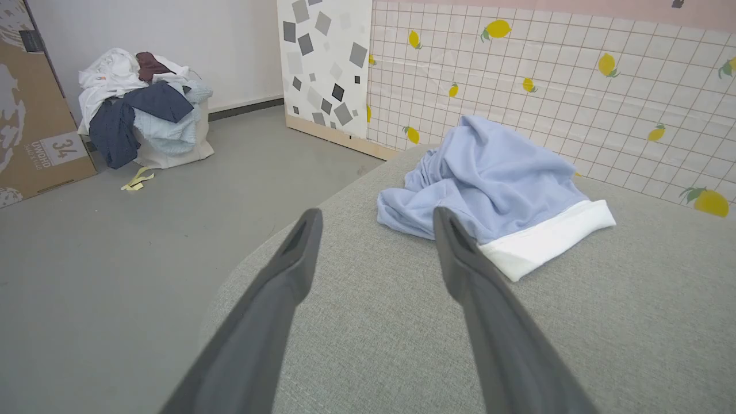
Relative to the camera, the point at [388, 33] sits at a depth of 104.7 cm.
The straight-line distance between the point at [299, 152] and the point at [503, 101] is 91.6 cm.
Comparing how far the point at [503, 101] and the point at [142, 317] are from the camera, the farther is the point at [503, 101].
Between the point at [670, 192] and the point at [299, 152], the one closer to the camera is the point at [670, 192].
Of the point at [339, 145] and the point at [639, 256], the more remote from the camera is the point at [339, 145].
The point at [142, 317] and the point at [670, 192] are 142.5 cm apart.
